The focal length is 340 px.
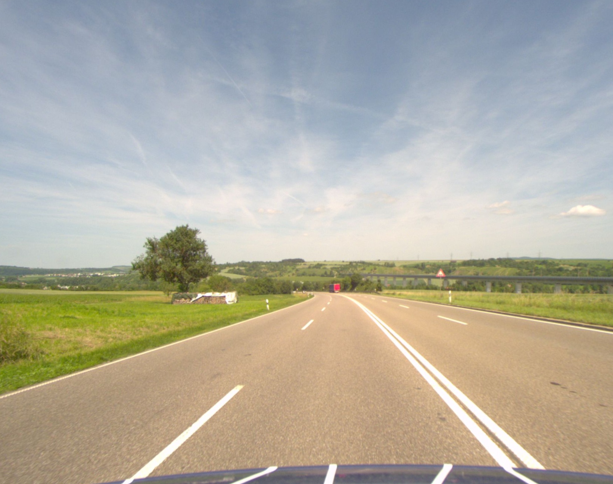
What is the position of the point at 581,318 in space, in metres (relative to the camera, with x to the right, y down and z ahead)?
(10.64, 2.92, 12.05)

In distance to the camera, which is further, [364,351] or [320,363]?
[364,351]

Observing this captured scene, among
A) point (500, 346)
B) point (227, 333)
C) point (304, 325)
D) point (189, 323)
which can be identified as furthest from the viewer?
point (189, 323)

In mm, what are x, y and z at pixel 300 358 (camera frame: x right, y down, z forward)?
(-137, 2858, 8025)

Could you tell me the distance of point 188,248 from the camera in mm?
49888

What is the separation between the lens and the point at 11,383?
6.56 m

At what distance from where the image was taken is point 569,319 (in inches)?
472

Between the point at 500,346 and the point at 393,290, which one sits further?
the point at 393,290

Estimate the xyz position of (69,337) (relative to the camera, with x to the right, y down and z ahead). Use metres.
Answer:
(-7.74, 3.17, 11.46)

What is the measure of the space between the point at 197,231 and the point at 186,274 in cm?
751

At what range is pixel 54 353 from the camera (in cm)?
963

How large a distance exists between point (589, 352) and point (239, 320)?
1579 cm

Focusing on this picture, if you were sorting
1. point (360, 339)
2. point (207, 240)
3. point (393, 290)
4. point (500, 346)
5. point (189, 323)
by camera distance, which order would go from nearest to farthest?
point (500, 346) < point (360, 339) < point (189, 323) < point (207, 240) < point (393, 290)

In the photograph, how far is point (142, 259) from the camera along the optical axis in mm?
51446

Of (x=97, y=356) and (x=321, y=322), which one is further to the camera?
(x=321, y=322)

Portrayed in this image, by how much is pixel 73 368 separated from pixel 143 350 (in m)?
2.23

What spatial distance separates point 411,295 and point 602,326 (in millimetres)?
37038

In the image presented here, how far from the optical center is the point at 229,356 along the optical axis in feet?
28.5

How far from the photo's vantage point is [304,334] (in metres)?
12.3

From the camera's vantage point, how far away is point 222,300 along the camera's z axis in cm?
4653

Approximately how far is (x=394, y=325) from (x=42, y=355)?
11.9 metres

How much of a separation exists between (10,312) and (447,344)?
19.5 metres

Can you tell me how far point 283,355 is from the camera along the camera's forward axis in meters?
8.44
